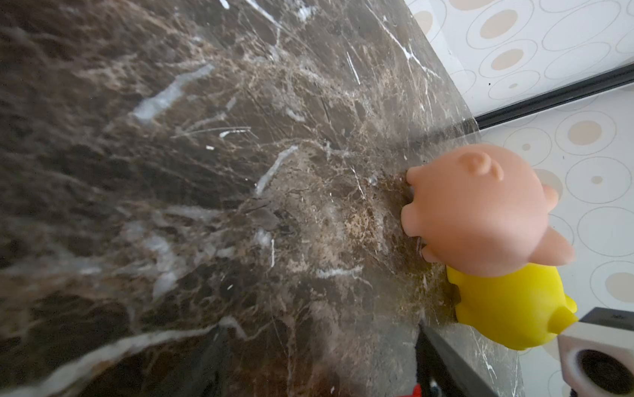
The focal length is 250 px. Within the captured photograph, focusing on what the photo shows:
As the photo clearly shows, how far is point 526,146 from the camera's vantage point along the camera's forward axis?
0.680 m

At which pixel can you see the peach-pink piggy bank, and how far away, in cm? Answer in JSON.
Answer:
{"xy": [474, 210], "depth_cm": 19.3}

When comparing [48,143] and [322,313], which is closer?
[48,143]

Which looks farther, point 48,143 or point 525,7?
point 525,7

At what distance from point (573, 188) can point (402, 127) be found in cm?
62.9

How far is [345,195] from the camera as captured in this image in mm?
177

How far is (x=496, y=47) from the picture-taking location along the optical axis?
1.683 feet

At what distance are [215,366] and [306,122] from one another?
0.125m

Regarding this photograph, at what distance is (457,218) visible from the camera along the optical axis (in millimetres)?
202

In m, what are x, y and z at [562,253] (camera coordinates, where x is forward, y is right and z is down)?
(0.193, 0.190, 0.040)

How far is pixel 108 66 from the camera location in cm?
8.7

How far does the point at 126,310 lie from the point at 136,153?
0.049 m

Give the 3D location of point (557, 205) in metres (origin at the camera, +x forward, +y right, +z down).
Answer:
(0.623, 0.600, 0.017)

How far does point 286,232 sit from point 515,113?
2.701ft

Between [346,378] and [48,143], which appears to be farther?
[346,378]

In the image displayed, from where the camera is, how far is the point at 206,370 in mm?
78

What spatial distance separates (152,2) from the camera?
3.97 inches

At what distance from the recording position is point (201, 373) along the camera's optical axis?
75 millimetres
